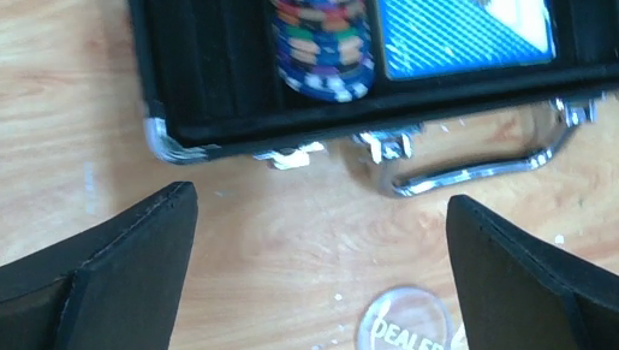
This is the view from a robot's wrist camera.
The range from the camera to the spot at pixel column 0, row 298 is 6.9 centimetres.
The camera sees the spot at pixel column 522, row 105 at a depth of 23.3 centimetres.
The spot at pixel column 268, row 274 lies at roughly 24.4 centimetres from the camera.
